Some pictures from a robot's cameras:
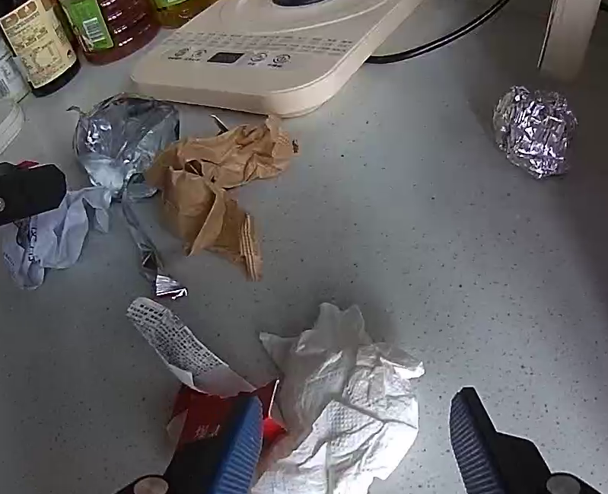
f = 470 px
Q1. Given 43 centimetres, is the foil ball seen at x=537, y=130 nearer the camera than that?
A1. Yes

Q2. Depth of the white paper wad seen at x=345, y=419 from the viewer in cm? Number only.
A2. 14.2

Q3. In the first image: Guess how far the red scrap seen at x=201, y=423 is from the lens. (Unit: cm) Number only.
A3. 16.1

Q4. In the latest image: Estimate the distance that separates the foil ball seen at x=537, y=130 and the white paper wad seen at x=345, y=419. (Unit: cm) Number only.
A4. 15.7

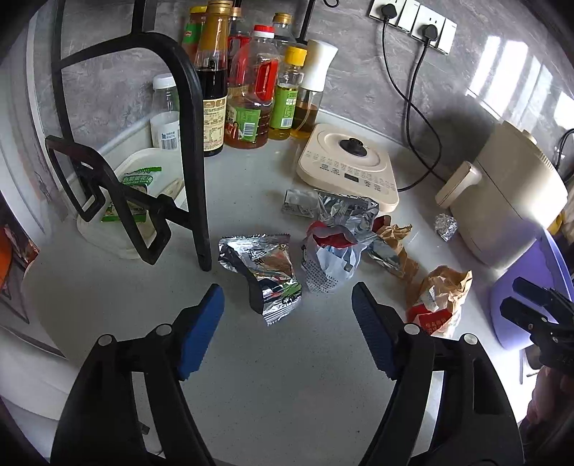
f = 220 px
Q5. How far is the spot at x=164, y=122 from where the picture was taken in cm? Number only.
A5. 26.5

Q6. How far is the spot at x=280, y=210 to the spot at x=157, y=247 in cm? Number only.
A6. 16.0

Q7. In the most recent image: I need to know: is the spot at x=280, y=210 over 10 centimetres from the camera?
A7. Yes

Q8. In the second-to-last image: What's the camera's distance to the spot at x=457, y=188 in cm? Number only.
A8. 22.1

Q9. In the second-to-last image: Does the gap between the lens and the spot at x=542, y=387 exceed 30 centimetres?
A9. No

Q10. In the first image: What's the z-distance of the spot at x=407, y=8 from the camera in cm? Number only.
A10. 31.4

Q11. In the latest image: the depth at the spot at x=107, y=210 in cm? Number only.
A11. 19.1

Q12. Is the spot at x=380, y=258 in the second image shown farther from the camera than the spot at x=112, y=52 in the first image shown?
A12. No

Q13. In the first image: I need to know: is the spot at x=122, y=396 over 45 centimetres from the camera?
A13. No

